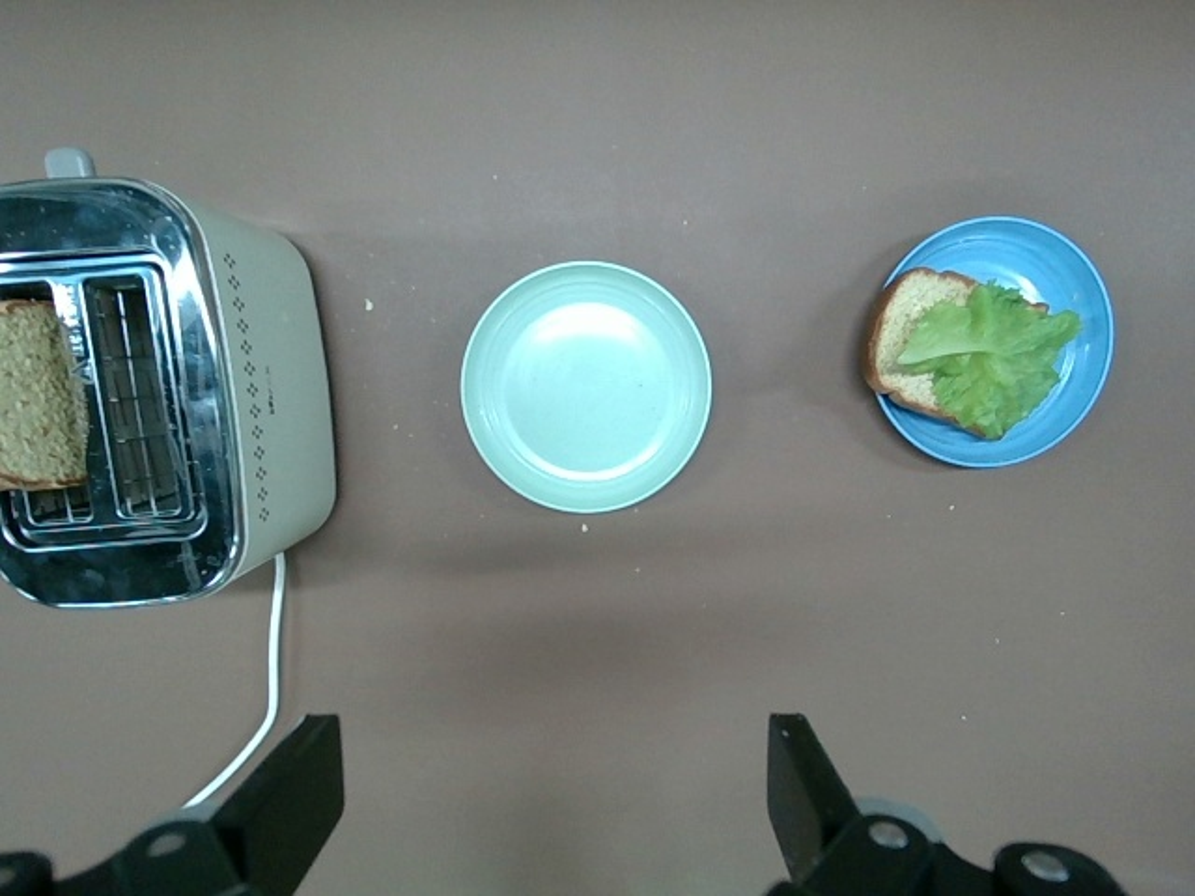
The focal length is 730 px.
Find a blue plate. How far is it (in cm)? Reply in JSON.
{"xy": [1018, 252], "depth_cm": 57.6}
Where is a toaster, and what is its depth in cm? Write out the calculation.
Position in the image: (183, 303)
Opposite edges: (168, 191), (168, 600)
Apparent size = 600 - 191 = 409 px
Real size ≈ 23.8 cm
Distance from the camera = focal length × real size / apparent size = 730 × 23.8 / 409 = 42.5 cm
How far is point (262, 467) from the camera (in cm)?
45.3
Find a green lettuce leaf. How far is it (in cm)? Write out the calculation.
Position in the image: (990, 350)
Opposite edges: (954, 414), (1019, 292)
Apparent size = √((1019 - 954)² + (414 - 292)²) = 138 px
Real size ≈ 10.3 cm
Distance from the camera = focal length × real size / apparent size = 730 × 10.3 / 138 = 54.5 cm
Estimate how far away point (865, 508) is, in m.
0.611
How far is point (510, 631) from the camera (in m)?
0.622
